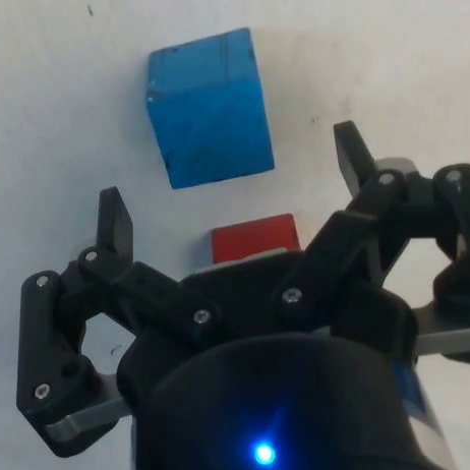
What's the length of the vector from the red cube at <254, 239> to the blue cube at <211, 106> in centimetres?
around 11.5 cm
The blue cube at <211, 106>: how wide in centimetres?
around 4.8 cm
